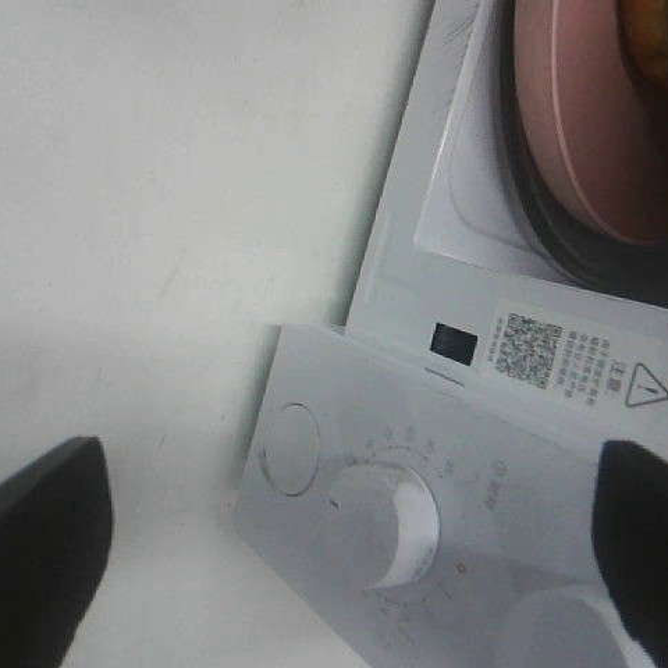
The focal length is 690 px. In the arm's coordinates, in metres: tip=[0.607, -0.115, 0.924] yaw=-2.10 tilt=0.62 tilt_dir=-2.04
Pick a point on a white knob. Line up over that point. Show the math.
White knob: pixel (390, 522)
Where the gripper would land: (68, 265)
Offset right in the image ≈ 0.054 m
Offset up in the image ≈ -0.061 m
Image right, in the arm's axes = (cos(yaw), sin(yaw)) = (cos(-2.10), sin(-2.10)) = (-0.505, -0.863)
Image up, in the arm's axes = (-sin(yaw), cos(yaw)) = (0.863, -0.505)
Move = offset right · image right + offset up · image up = 0.054 · (-0.505, -0.863) + (-0.061) · (0.863, -0.505) = (-0.080, -0.016) m
Goal = tip + move = (0.607, -0.115) + (-0.080, -0.016) = (0.527, -0.131) m
Distance to move = √((-0.080)² + (-0.016)²) = 0.082 m
Lined up before moving (within 0.02 m)? 0.082 ≥ 0.02, so no
